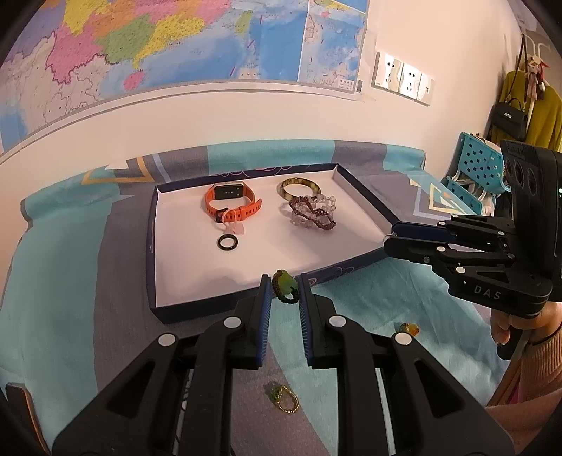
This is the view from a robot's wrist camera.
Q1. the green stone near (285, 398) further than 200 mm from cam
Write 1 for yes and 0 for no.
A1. 0

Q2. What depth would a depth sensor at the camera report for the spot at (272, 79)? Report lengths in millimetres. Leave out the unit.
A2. 305

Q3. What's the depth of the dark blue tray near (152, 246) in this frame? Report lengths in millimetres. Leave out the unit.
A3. 191

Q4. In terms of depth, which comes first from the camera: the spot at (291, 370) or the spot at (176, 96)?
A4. spot at (291, 370)

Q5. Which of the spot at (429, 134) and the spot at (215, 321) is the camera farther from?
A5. spot at (429, 134)

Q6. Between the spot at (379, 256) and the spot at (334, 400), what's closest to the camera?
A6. spot at (334, 400)

